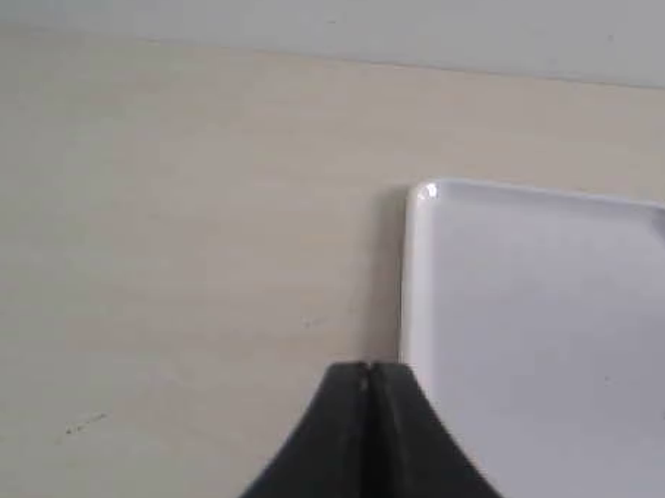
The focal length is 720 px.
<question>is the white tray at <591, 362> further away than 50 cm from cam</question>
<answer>No</answer>
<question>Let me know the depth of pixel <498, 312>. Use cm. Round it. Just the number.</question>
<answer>40</answer>
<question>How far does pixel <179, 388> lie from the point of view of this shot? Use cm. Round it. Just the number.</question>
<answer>35</answer>
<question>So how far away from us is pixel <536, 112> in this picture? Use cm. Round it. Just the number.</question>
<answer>61</answer>
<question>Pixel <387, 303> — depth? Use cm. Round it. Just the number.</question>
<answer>40</answer>
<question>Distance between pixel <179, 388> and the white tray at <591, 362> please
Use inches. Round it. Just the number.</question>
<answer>8</answer>
